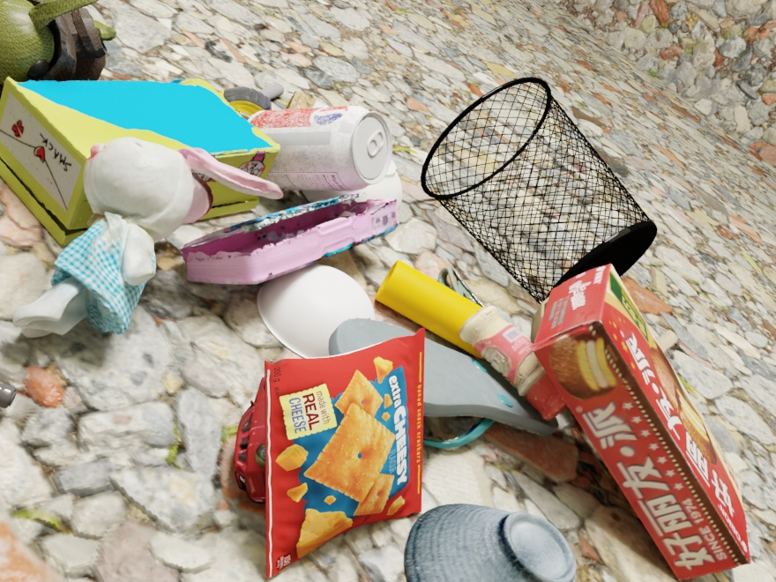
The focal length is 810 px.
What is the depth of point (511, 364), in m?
0.672
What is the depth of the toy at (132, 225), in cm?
56.0
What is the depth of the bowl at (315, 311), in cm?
67.6
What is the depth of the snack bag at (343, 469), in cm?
51.3
